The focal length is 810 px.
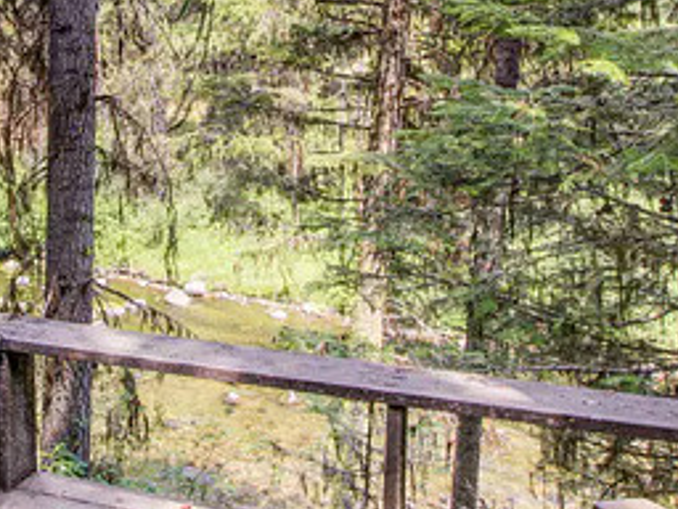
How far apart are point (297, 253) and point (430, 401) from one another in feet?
19.2

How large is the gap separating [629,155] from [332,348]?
3.39m

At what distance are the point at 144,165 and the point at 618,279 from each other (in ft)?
8.89

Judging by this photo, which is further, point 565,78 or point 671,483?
point 565,78

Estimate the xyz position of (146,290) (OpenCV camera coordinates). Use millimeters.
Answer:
(-3244, 573, 13496)

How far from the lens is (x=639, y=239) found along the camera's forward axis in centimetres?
466

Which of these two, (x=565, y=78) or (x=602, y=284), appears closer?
(x=602, y=284)

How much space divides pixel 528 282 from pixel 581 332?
0.39m

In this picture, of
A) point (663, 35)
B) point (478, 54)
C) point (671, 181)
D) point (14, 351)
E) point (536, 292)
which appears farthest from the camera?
point (478, 54)

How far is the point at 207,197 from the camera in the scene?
7988 millimetres

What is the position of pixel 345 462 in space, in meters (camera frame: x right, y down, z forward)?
(-0.01, 1.71, 7.37)

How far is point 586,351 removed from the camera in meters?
5.13

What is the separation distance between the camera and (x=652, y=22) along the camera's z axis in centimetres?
502

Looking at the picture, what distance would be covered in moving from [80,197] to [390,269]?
110 inches

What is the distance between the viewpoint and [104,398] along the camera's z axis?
17.8 ft

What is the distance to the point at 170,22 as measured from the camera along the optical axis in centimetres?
418

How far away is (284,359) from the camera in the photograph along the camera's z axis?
2.56 metres

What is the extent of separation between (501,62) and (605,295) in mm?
1741

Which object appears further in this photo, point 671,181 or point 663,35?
point 671,181

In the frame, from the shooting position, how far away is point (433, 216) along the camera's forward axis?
6.01 m

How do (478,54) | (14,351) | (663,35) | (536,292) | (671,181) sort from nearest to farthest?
(14,351) → (663,35) → (671,181) → (536,292) → (478,54)

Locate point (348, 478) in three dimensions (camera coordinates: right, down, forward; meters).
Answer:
(0.01, 1.72, 6.91)

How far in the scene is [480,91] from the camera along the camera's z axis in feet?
14.6
